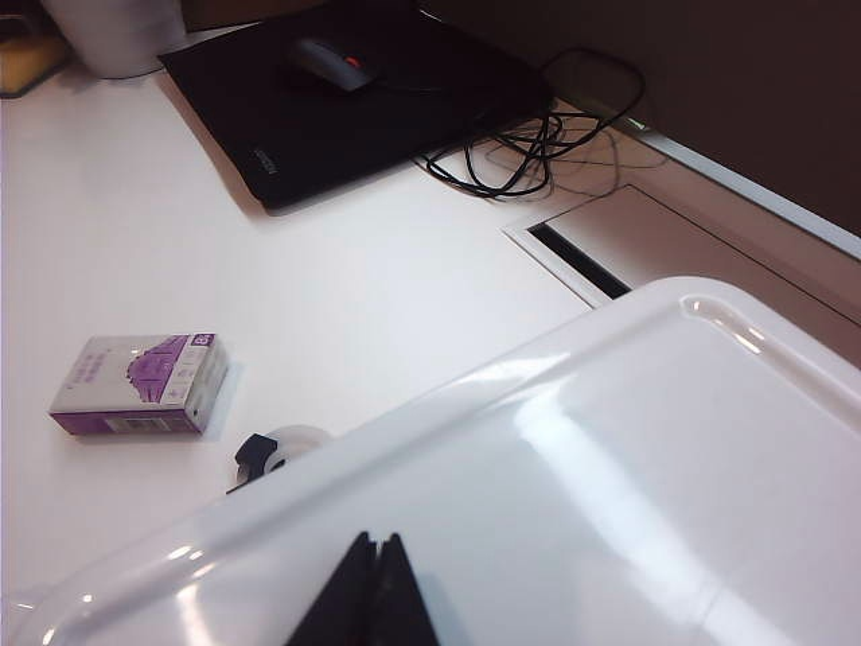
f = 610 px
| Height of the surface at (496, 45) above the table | 2.7 cm |
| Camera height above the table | 27.1 cm |
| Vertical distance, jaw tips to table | 17.8 cm |
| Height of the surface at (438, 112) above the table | 2.3 cm |
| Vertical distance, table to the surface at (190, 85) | 2.5 cm |
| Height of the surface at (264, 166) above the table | 2.5 cm |
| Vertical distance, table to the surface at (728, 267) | 0.0 cm |
